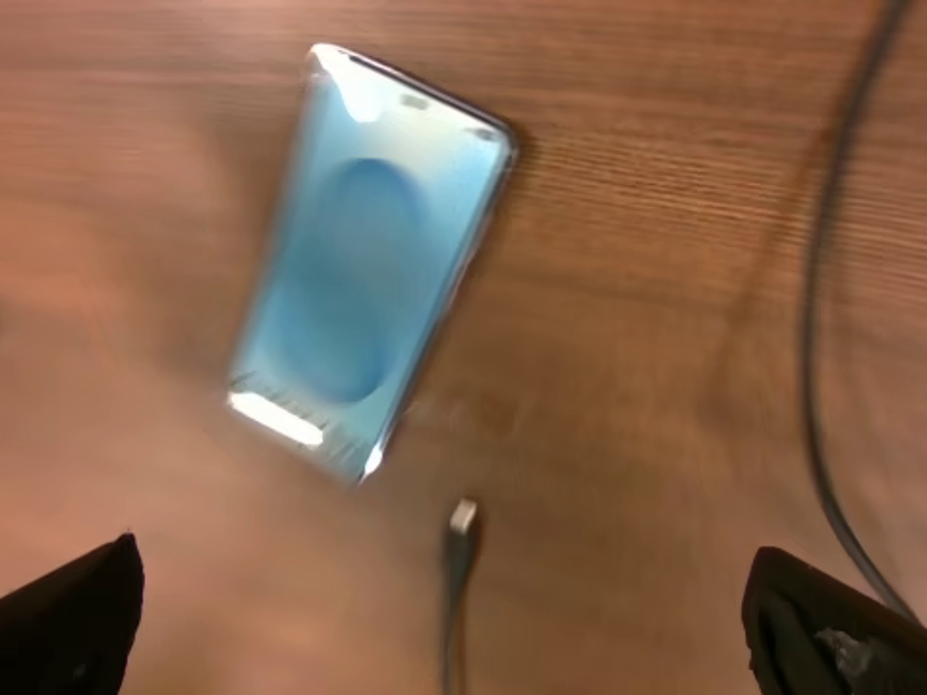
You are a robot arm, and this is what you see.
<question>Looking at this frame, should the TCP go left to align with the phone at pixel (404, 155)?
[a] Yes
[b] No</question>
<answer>[a]</answer>
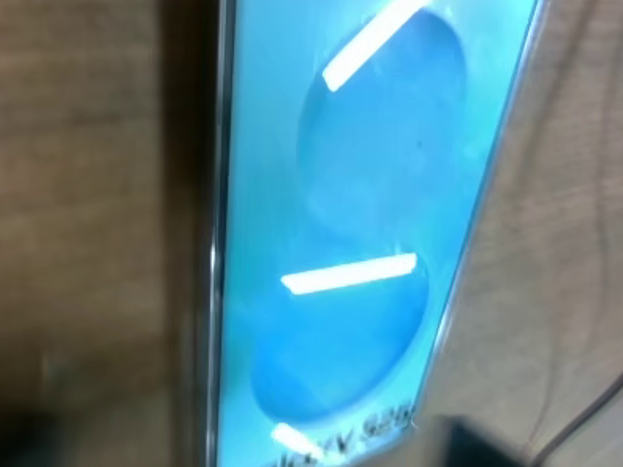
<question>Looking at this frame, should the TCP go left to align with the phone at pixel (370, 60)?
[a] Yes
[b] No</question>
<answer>[b]</answer>
